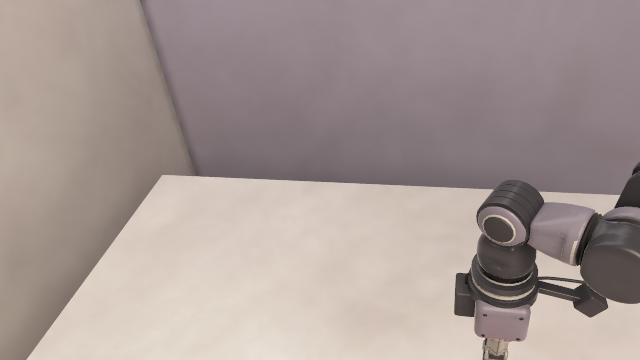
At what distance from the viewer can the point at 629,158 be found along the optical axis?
1970mm

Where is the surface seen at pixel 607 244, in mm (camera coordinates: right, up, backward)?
(225, -50, -432)

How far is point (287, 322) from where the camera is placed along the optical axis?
118.7cm

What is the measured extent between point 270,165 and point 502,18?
109.5 cm

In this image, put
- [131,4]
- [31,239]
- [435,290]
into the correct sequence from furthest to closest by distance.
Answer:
[131,4] > [31,239] > [435,290]

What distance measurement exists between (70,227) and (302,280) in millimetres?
862

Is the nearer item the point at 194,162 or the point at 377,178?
the point at 377,178

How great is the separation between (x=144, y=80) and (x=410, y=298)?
4.527ft

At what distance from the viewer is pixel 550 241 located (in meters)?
0.475

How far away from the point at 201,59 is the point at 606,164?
5.091ft

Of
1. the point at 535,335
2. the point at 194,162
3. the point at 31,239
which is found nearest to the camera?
the point at 535,335

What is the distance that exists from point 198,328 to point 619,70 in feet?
4.996

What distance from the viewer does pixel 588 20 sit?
5.629 ft

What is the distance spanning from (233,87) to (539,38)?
3.671 ft

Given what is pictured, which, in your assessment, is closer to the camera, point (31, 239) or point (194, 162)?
point (31, 239)

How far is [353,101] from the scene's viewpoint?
208.4 cm

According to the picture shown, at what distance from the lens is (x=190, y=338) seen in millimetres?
1184

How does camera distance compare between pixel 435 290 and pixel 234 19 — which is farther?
pixel 234 19

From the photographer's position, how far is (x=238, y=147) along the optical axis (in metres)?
2.349

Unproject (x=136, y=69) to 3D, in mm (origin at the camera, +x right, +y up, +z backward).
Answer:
(-672, 405, -2025)

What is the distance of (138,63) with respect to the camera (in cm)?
203.6

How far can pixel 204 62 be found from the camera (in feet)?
6.980

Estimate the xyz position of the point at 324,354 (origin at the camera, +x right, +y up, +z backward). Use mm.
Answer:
(9, -350, -1111)
